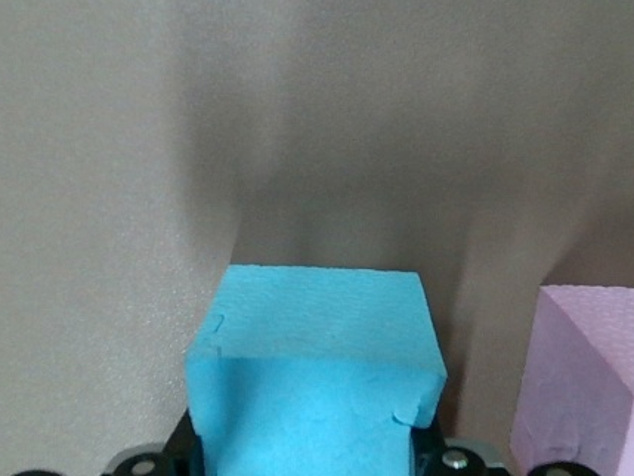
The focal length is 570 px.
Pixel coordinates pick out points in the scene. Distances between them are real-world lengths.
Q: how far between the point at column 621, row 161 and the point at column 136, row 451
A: Around 154 mm
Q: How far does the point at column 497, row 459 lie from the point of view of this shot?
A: Around 137 mm
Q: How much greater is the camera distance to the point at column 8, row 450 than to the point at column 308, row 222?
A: Around 27 mm
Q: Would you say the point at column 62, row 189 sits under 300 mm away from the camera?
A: Yep
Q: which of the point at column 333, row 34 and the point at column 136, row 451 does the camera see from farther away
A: The point at column 333, row 34
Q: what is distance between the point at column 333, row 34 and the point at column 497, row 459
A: Around 118 mm
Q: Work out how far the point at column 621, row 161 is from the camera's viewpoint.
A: Around 169 mm
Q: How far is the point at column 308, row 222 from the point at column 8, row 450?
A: Around 129 mm
